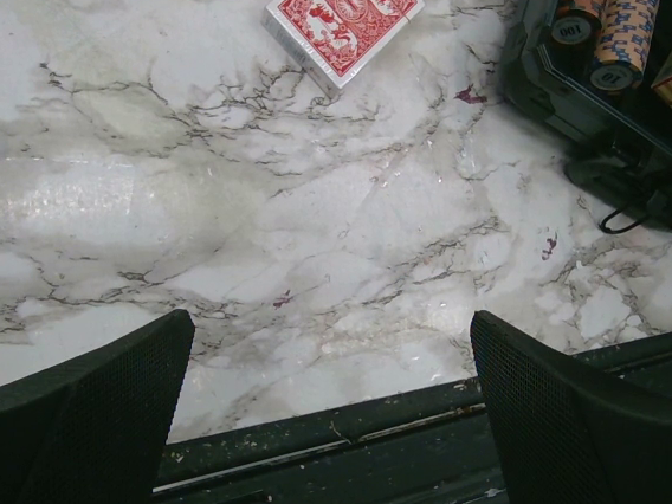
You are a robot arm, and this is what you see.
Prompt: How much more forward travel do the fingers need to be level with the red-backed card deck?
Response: Approx. 21.8 cm.

